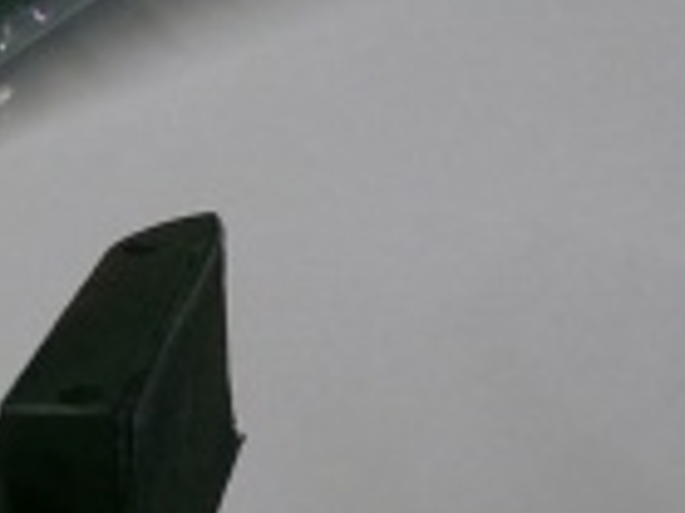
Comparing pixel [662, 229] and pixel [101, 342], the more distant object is pixel [662, 229].
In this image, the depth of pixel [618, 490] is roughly 9.8 inches.
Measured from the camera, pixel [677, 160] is 12.7 inches away.
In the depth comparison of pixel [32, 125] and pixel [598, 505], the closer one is pixel [598, 505].
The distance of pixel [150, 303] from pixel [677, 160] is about 10.6 inches.
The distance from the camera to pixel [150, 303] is 3.3 inches.
